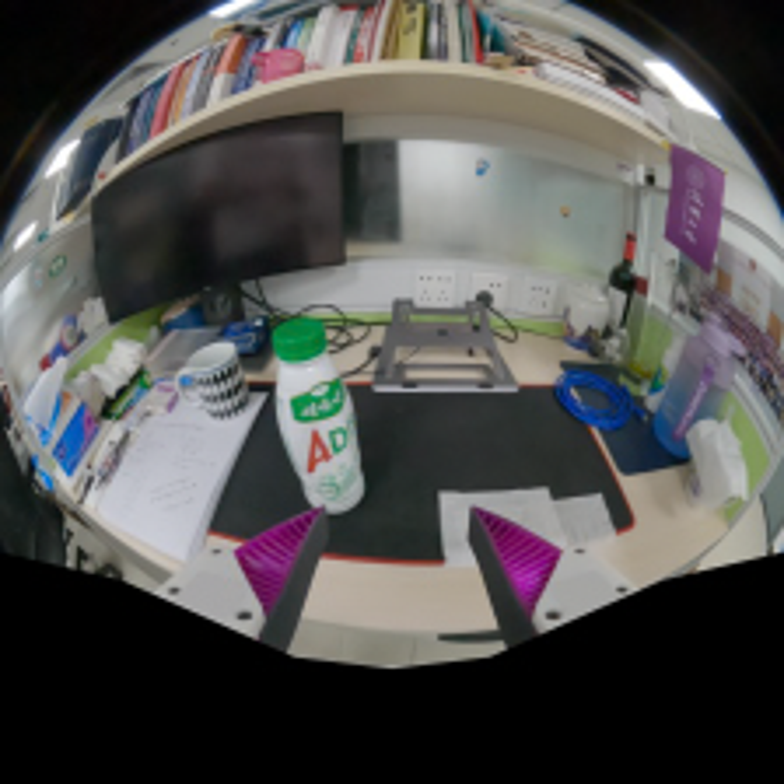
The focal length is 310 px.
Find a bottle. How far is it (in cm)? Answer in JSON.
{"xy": [320, 414], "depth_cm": 22.7}
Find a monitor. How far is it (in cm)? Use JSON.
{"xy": [218, 218], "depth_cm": 42.2}
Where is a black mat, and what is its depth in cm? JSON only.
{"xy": [456, 463], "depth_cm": 36.1}
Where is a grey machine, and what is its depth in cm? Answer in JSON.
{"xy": [442, 337], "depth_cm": 53.5}
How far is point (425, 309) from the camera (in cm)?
56.8
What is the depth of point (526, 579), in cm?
8.1
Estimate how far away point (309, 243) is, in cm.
51.3
